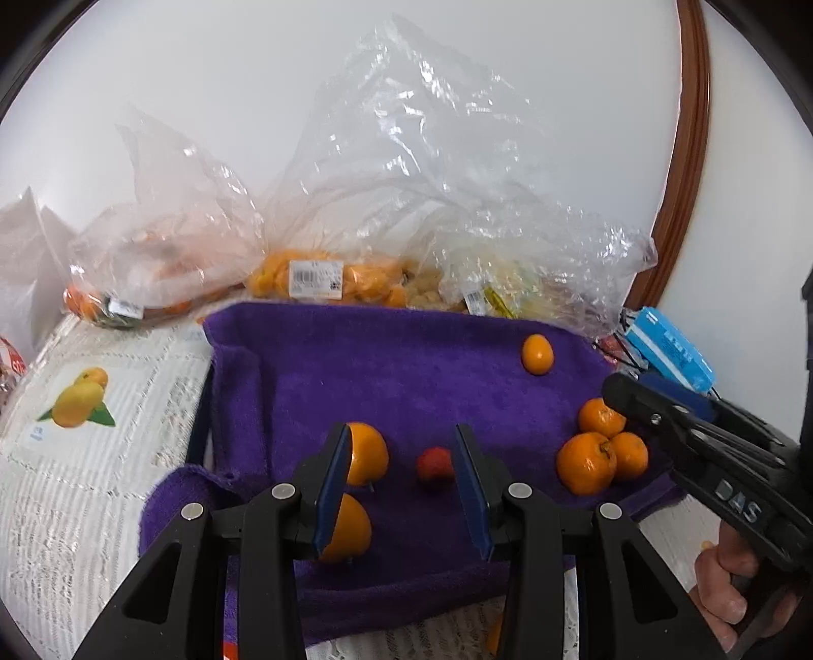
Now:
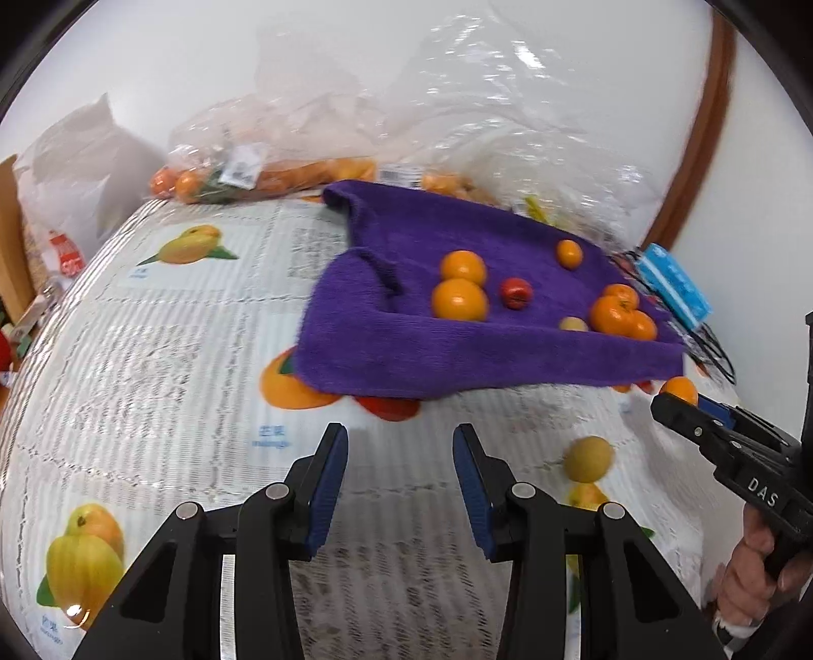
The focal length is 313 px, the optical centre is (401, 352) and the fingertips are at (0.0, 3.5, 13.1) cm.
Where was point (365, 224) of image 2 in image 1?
[236, 382]
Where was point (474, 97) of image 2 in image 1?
[367, 170]
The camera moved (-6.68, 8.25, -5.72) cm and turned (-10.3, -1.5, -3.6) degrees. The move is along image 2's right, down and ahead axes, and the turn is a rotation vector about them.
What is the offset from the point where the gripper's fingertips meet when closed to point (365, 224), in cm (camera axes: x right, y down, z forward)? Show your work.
Match in image 1: (236, 382)
Lens distortion: too large to triangulate
Estimated depth: about 23.0 cm
Right of the camera: about -2.8 cm
Down from the camera: about -10.1 cm
Offset = (right, down, depth) - fingertips = (-2.8, -10.1, 23.0) - (0.0, 3.5, 13.1) = (-2.8, -13.6, 9.9) cm
Between the fingers? no
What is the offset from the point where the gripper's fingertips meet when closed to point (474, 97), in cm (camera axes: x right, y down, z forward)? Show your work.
Match in image 1: (367, 170)
Lens distortion: too large to triangulate
Estimated depth: about 18.1 cm
Right of the camera: about 5.8 cm
Down from the camera: about -20.3 cm
Offset = (right, down, depth) - fingertips = (5.8, -20.3, 18.1) - (0.0, 3.5, 13.1) = (5.8, -23.8, 5.0) cm
Between the fingers? no
